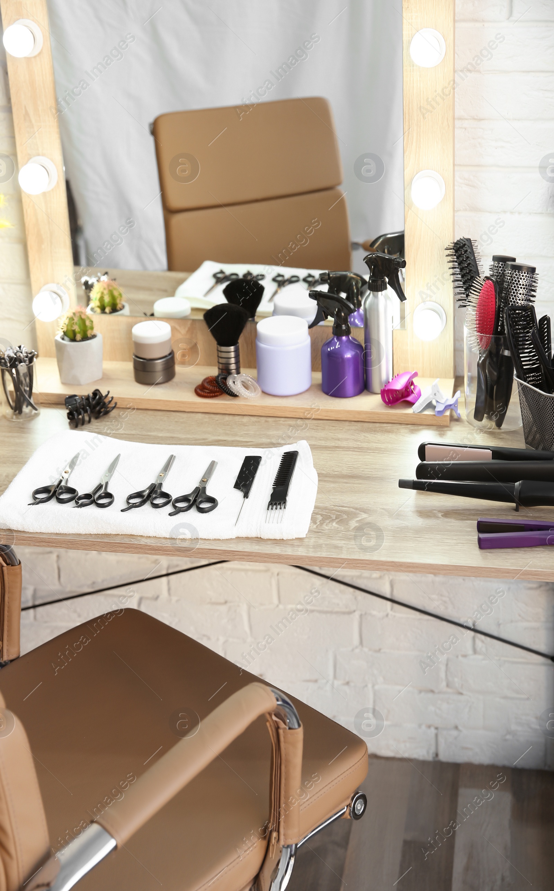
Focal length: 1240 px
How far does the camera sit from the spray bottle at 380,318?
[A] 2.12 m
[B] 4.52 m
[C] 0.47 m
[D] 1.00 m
[A]
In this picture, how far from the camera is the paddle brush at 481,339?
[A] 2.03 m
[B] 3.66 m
[A]
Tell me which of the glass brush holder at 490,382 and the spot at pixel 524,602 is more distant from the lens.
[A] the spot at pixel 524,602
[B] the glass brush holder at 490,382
[A]
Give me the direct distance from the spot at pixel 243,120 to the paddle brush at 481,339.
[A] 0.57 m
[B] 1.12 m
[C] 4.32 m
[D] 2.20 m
[A]
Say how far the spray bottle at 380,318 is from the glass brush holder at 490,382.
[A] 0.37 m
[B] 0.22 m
[B]
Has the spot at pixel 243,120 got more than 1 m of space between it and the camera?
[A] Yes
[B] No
[A]
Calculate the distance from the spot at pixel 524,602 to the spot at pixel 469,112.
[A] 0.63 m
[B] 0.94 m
[B]
